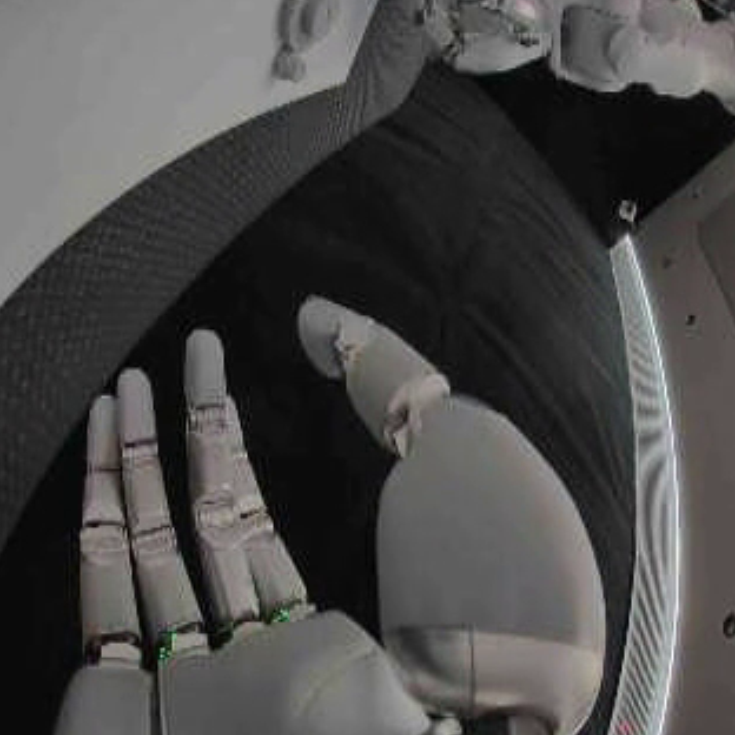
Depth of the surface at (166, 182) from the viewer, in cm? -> 15.6 centimetres
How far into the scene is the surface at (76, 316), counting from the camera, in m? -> 0.135 metres
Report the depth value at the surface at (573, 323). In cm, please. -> 89.1 centimetres
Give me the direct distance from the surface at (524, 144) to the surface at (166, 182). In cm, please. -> 108.7 centimetres
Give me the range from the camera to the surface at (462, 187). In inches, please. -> 28.8 inches
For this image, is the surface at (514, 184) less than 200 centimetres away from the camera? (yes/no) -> yes
